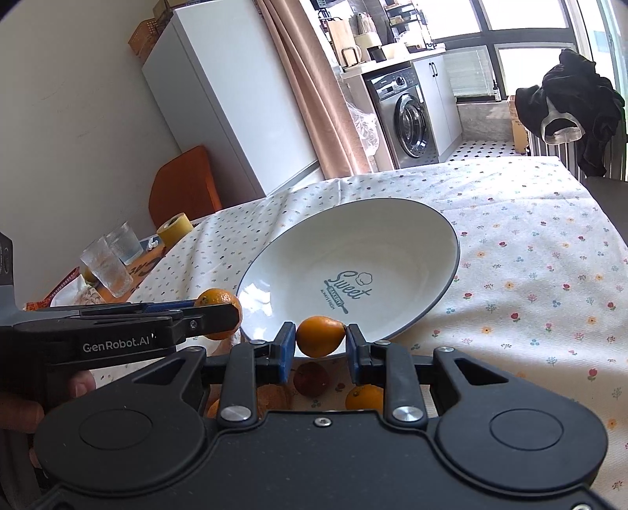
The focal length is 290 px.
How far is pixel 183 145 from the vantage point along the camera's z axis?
4.102ft

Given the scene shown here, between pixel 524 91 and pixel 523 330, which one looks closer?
pixel 523 330

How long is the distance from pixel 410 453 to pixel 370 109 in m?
1.68

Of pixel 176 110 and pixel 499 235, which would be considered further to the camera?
pixel 176 110

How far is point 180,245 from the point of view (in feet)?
1.82

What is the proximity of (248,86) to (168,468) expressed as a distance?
119.3 centimetres

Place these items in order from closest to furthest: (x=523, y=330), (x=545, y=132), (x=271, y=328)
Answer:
(x=523, y=330)
(x=271, y=328)
(x=545, y=132)

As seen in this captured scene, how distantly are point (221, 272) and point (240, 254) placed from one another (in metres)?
0.04

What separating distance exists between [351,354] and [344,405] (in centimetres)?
10.8

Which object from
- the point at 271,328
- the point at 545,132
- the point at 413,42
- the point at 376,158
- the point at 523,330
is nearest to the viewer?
the point at 523,330

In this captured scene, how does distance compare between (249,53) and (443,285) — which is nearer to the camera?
(443,285)

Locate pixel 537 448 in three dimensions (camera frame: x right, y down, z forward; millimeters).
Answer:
(42, 37, 36)

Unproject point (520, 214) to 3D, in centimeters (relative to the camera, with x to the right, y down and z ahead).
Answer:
(21.4, -4.8, 26.3)

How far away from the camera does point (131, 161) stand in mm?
1158

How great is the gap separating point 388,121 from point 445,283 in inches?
64.17

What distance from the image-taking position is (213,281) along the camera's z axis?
0.40 metres

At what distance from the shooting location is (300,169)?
1.22 meters

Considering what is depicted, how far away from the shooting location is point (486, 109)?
2129 millimetres

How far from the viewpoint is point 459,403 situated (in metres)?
0.06

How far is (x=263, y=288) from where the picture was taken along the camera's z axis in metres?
0.30

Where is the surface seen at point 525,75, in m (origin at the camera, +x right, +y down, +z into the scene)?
(1.766, -1.599, 1.697)

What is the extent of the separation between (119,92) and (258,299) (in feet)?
4.83

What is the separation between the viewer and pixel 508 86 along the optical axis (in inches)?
73.89
